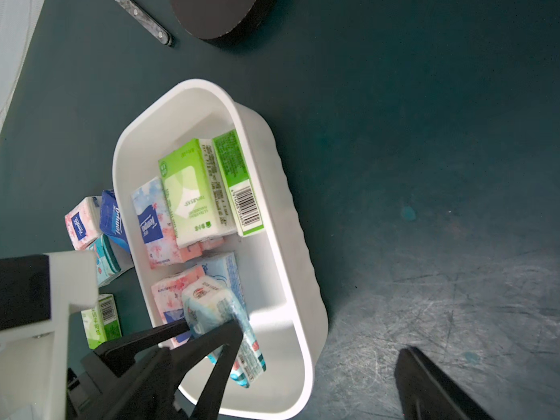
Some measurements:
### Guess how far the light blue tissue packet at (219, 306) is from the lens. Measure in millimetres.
205 mm

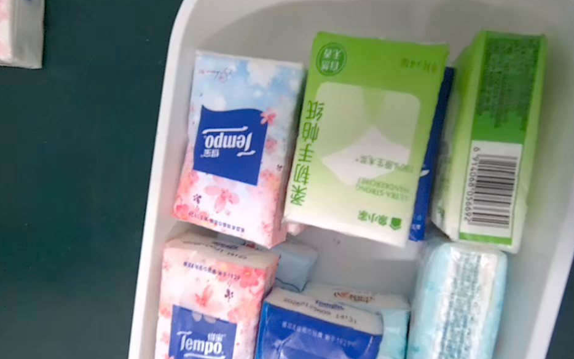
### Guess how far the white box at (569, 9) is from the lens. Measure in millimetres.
157 mm

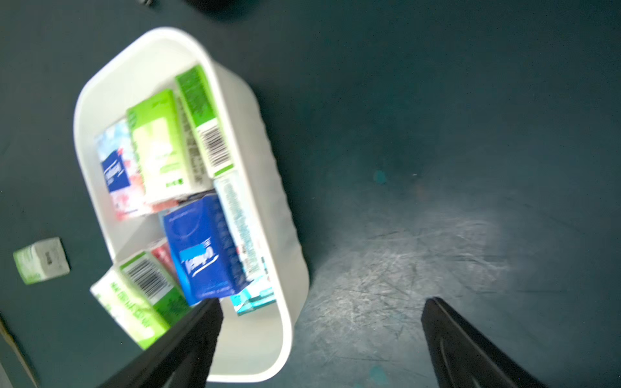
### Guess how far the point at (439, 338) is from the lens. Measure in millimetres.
88 mm

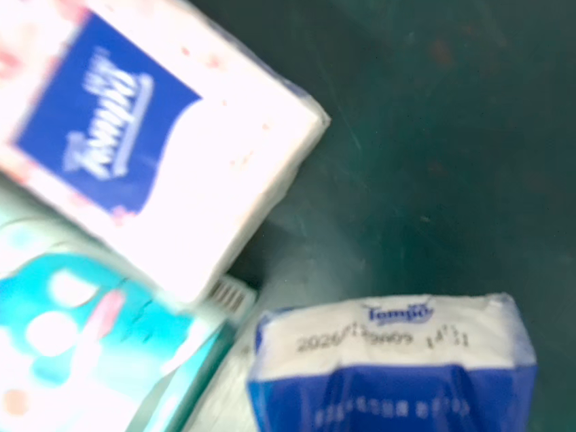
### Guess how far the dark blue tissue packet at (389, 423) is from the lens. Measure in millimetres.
63 mm

